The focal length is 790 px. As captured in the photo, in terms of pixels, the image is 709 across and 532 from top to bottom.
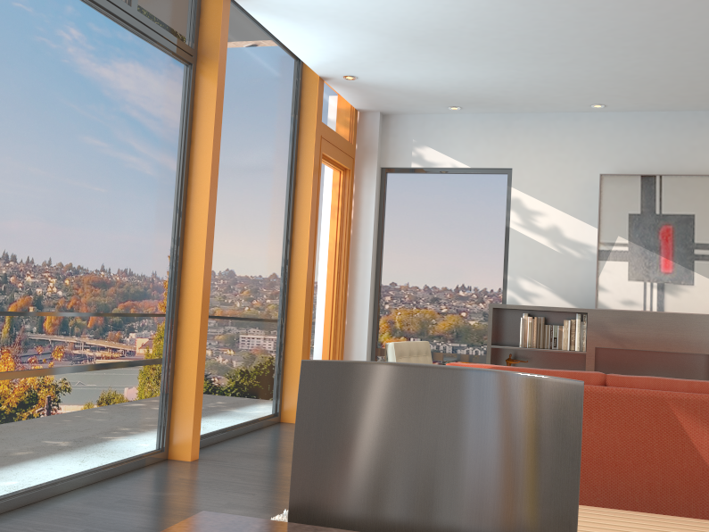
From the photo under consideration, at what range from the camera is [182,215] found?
208 inches

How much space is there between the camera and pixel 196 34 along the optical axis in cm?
535

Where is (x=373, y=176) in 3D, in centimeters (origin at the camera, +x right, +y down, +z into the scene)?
(20, -95, 838)

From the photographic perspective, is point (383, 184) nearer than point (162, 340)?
No

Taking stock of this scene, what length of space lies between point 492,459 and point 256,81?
17.9ft

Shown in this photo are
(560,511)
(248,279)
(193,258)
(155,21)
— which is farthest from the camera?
(248,279)

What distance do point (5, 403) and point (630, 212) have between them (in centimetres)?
581

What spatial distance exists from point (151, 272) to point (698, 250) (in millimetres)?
5027

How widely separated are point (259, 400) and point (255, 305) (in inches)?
32.2

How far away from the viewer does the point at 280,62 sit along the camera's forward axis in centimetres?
684

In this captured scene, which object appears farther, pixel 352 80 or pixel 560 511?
pixel 352 80

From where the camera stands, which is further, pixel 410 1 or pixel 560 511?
pixel 410 1

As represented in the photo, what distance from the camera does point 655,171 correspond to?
25.2ft

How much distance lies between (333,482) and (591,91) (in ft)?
21.4

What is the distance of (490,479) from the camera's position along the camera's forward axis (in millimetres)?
1345

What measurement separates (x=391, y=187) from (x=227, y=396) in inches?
131

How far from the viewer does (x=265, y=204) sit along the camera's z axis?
21.8ft

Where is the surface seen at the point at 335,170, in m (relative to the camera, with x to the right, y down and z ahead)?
(-0.19, -0.98, 8.12)

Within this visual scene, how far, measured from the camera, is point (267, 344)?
682 centimetres

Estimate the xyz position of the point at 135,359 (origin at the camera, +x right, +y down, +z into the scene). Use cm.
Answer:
(-134, 57, 487)

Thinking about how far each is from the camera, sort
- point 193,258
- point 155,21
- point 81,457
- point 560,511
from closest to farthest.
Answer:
1. point 560,511
2. point 81,457
3. point 155,21
4. point 193,258

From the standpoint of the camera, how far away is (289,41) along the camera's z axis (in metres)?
6.31

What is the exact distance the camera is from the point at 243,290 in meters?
6.31
